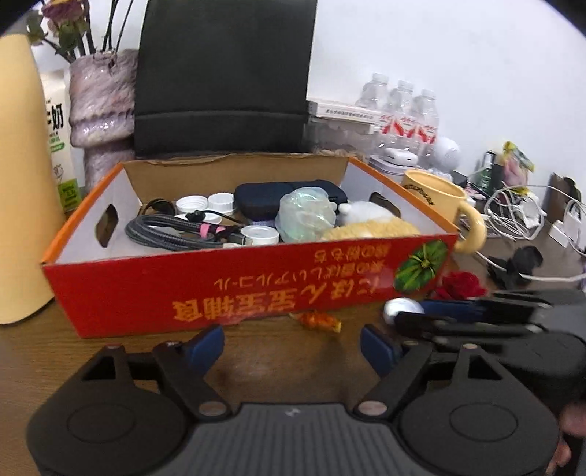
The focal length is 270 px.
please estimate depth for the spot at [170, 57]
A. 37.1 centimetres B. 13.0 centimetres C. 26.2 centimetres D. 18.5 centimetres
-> C
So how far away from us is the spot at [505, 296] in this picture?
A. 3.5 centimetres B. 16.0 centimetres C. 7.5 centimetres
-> B
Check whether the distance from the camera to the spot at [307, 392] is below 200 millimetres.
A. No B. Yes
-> B
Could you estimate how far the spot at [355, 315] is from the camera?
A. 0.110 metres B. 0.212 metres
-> B
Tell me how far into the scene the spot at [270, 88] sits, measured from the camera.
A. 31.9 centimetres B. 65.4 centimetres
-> A
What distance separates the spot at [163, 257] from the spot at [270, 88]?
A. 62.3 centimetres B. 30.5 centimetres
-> B
